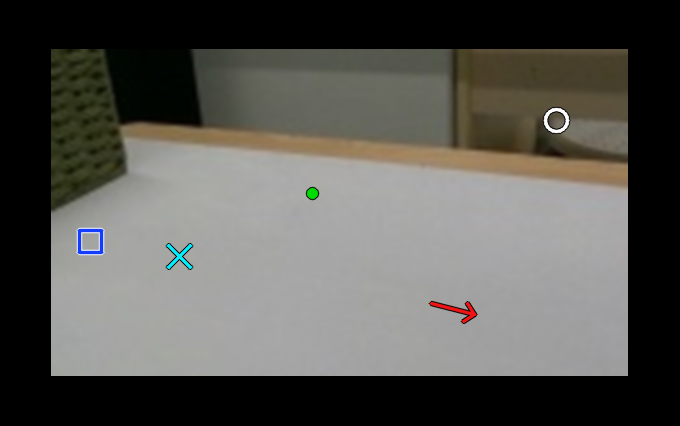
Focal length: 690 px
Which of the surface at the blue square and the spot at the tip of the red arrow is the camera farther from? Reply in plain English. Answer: Of the surface at the blue square and the spot at the tip of the red arrow, the one farther from the camera is the surface at the blue square.
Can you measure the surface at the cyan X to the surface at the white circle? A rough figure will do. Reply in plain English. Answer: Straight-line distance, the surface at the cyan X to the surface at the white circle: 151 cm.
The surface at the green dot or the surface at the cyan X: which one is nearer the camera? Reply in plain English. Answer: The nearer to the camera, of the surface at the green dot and the surface at the cyan X, is the surface at the cyan X.
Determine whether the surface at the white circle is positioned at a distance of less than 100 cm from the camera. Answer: No
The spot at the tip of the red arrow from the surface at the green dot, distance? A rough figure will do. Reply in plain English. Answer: In the real scene, the spot at the tip of the red arrow and the surface at the green dot are separated by 19 cm, point to point.
